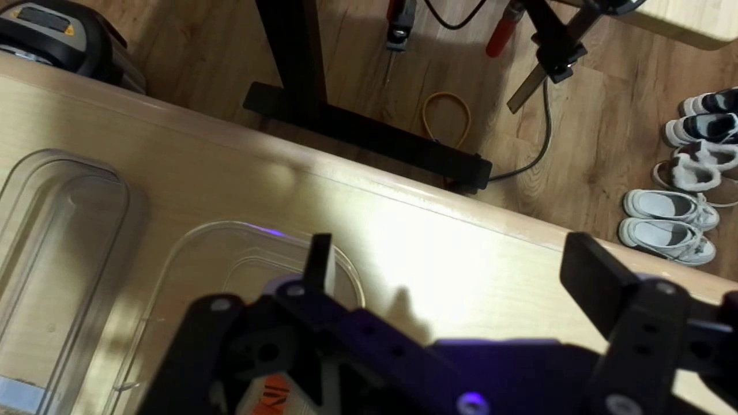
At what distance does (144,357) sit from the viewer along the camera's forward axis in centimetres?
33.2

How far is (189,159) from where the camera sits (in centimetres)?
36.6

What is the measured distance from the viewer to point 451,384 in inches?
2.92

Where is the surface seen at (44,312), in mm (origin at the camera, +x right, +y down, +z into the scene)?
(-257, 82, 332)

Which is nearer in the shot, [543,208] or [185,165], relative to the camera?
[185,165]

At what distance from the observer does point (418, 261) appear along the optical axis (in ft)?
1.17

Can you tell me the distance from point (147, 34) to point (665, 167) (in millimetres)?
1499

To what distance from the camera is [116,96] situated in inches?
14.72

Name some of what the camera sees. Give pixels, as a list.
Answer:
- long clear container (93, 277)

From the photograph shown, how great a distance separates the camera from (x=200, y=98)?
115.9 centimetres

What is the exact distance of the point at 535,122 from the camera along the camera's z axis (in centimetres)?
121.7

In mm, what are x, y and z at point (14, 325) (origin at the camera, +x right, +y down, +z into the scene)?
(-277, 91, 329)

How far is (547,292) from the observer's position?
358mm

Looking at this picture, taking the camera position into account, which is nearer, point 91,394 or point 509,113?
point 91,394

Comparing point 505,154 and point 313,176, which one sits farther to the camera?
point 505,154

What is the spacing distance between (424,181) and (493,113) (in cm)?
29.1

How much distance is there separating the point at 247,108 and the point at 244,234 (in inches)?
32.73

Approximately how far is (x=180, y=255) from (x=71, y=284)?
85mm
